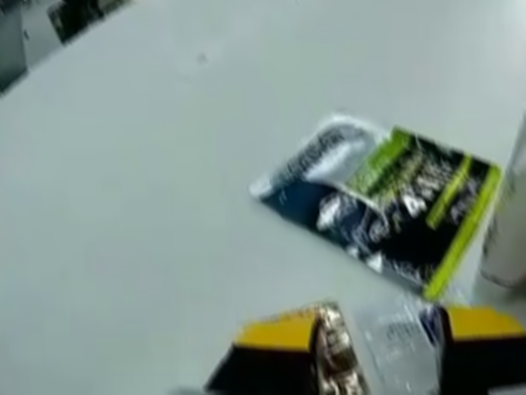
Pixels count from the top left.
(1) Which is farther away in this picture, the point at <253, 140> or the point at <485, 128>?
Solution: point at <253, 140>
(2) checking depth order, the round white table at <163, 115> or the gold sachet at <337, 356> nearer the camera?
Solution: gold sachet
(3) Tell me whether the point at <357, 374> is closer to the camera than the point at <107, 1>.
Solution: yes
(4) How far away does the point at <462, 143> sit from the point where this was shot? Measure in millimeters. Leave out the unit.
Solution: 247
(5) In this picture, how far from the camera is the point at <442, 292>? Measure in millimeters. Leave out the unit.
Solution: 187
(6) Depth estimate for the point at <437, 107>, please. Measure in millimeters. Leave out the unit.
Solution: 279
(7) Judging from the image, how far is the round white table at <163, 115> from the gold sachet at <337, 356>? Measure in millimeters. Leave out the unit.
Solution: 314
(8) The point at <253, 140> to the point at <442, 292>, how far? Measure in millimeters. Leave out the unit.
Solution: 208
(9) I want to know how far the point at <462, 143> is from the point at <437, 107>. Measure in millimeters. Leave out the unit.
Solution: 50
